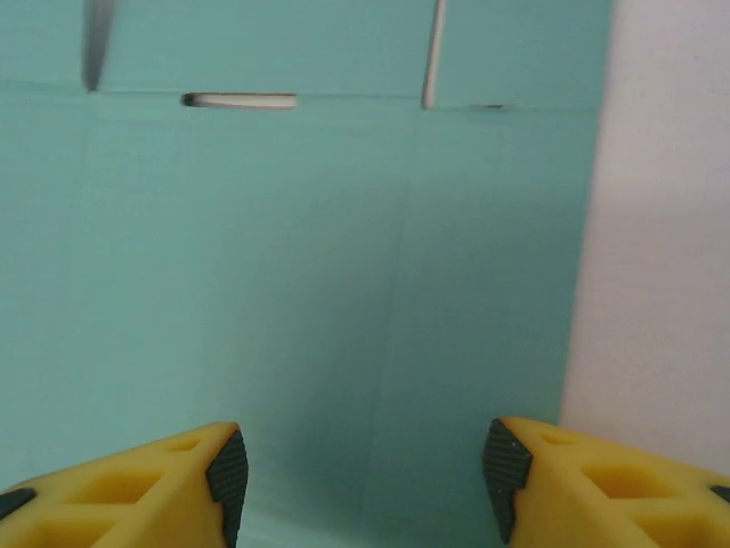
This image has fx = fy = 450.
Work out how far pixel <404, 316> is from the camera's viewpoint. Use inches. 4.1 in
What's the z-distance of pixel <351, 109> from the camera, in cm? 11.5 cm
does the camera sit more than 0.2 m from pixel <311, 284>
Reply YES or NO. NO
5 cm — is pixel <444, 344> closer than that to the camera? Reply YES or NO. NO
